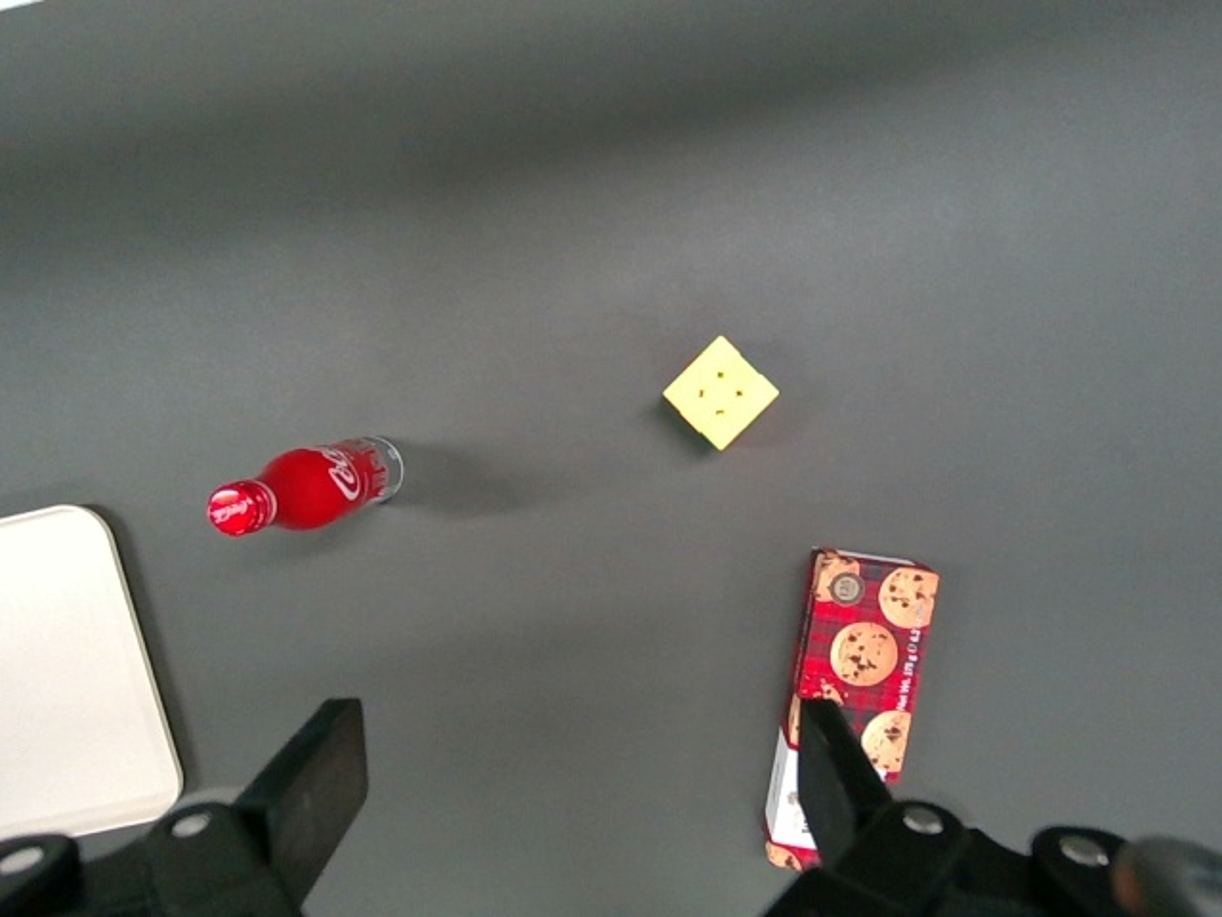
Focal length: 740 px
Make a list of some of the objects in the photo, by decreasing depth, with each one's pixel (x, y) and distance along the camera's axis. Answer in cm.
1. white tray: [86, 746], 60.1 cm
2. red cookie box: [863, 633], 52.6 cm
3. yellow sponge: [720, 392], 49.9 cm
4. red bottle: [314, 488], 44.6 cm

